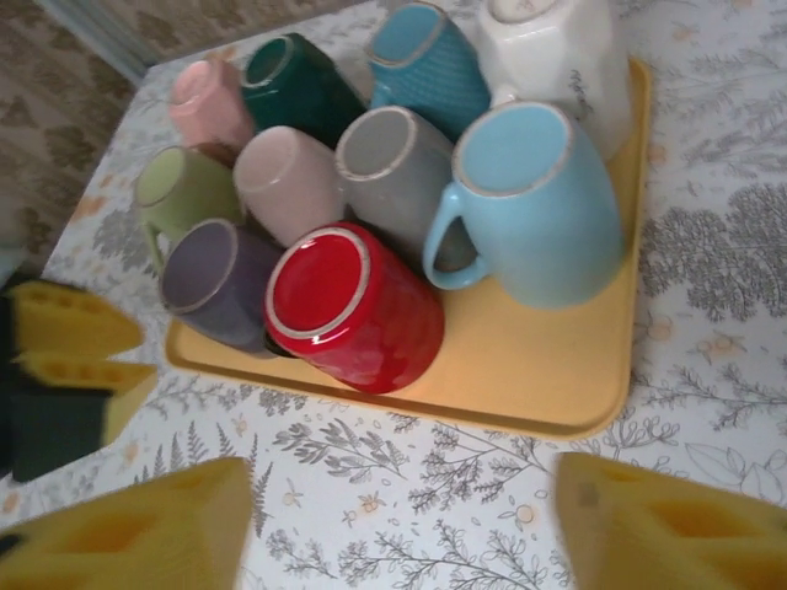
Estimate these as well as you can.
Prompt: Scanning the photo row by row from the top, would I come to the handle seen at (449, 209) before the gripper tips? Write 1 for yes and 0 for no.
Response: 1

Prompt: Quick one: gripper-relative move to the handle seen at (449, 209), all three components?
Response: 2.9 centimetres to the right, 0.3 centimetres up, 18.6 centimetres forward

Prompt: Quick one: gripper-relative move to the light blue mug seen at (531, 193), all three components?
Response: 6.2 centimetres to the right, 2.0 centimetres up, 15.1 centimetres forward

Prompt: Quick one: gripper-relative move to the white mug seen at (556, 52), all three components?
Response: 8.3 centimetres to the right, 8.1 centimetres up, 20.8 centimetres forward

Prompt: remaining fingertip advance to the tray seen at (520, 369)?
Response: 17.0 centimetres

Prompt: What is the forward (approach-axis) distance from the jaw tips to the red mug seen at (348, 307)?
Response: 15.8 centimetres

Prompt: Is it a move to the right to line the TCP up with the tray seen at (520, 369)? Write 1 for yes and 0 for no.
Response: 1

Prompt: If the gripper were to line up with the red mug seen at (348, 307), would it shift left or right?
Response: left

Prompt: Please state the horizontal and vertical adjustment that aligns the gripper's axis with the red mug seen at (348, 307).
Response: 2.6 centimetres to the left, 4.2 centimetres down

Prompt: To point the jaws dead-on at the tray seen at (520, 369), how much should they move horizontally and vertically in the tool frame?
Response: 7.4 centimetres to the right, 8.9 centimetres down

